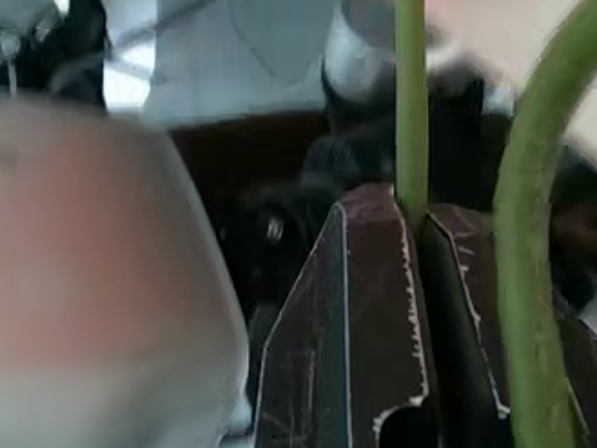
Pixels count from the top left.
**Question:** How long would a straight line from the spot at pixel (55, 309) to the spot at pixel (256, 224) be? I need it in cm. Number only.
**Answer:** 10.4

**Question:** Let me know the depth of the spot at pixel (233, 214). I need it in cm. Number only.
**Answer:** 30.5

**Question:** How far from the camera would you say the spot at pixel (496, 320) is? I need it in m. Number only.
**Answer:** 0.062

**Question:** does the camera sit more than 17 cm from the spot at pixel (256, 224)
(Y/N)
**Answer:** Y

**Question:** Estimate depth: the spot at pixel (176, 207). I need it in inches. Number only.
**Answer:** 10.7

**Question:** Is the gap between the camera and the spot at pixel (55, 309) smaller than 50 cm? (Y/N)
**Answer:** Y

